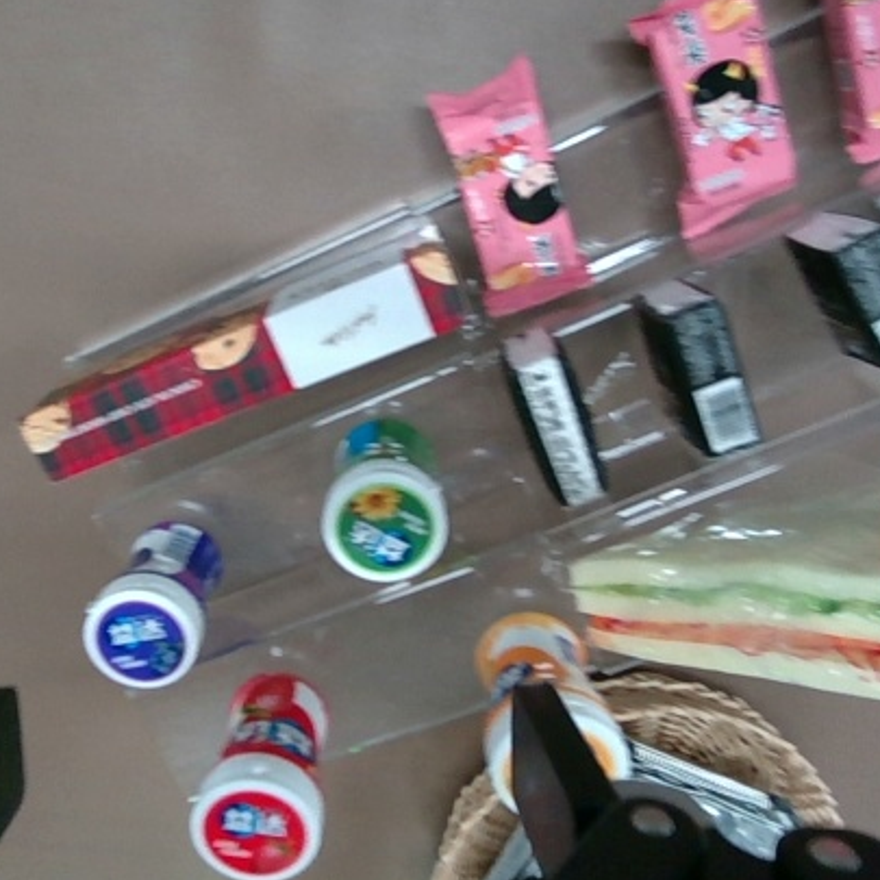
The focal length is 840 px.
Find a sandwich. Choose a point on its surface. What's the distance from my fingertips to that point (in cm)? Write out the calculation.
Where the fingertips would meet: pixel (274, 693), depth ≈ 15.5 cm
Sandwich: pixel (774, 600), depth ≈ 31.8 cm
Forward = object depth - fingertip depth = 31.8 - 15.5 = 16.3 cm
Right of the fingertips ≈ 18.1 cm
Down from the fingertips ≈ 2.1 cm
Distance = √(forward² + right² + down²) = √(16.3² + 18.1² + 2.1²) = 24.4 cm
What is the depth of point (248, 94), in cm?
49.1
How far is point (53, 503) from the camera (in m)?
0.573
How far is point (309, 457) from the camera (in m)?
0.512
